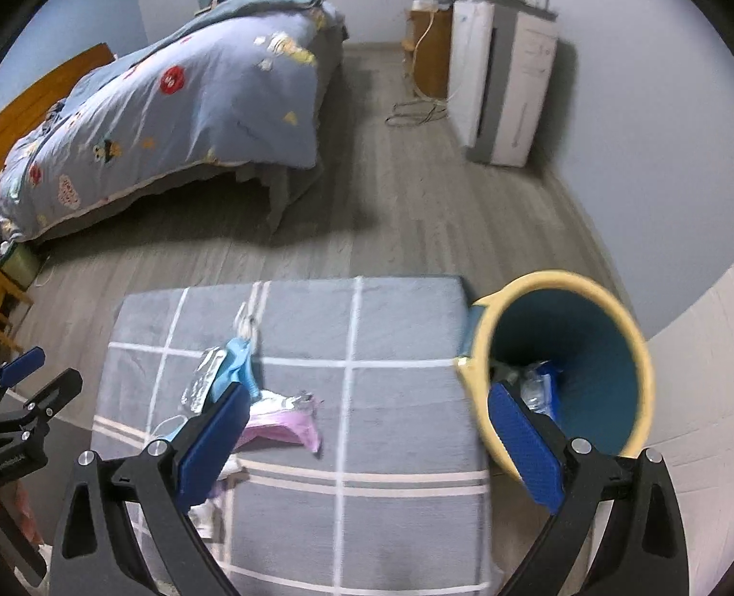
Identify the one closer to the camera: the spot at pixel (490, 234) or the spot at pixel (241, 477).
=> the spot at pixel (241, 477)
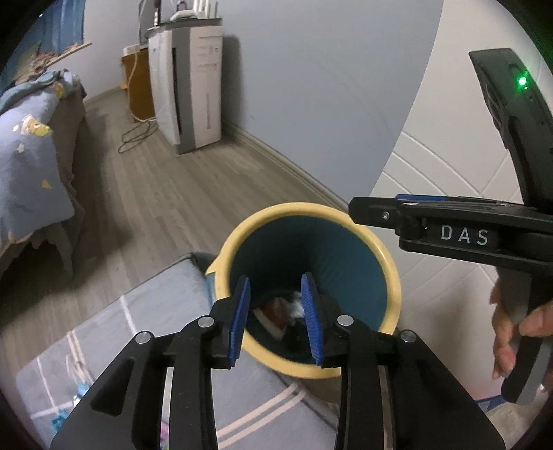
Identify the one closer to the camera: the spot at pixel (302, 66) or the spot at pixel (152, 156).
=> the spot at pixel (302, 66)
